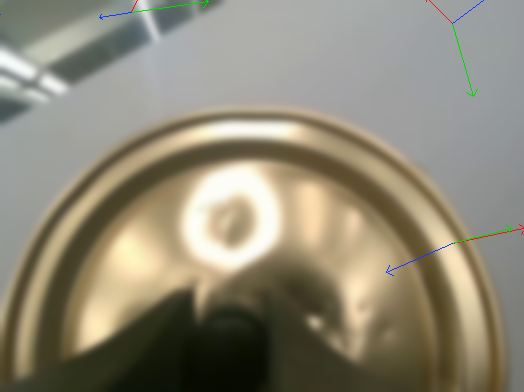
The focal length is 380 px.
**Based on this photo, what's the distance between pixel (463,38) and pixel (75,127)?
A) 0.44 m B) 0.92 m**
A) 0.44 m

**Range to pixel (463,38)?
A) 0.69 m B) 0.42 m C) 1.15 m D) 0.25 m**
B) 0.42 m

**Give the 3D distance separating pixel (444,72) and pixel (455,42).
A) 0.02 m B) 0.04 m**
B) 0.04 m

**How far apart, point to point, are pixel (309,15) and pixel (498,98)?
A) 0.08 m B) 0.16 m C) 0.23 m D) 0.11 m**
C) 0.23 m

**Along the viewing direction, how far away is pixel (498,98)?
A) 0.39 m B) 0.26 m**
A) 0.39 m

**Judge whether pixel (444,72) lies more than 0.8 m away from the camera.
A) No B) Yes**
A) No

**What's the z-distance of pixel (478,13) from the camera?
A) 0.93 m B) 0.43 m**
B) 0.43 m

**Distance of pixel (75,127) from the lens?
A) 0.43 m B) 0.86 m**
A) 0.43 m

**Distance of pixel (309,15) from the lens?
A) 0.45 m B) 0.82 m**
A) 0.45 m

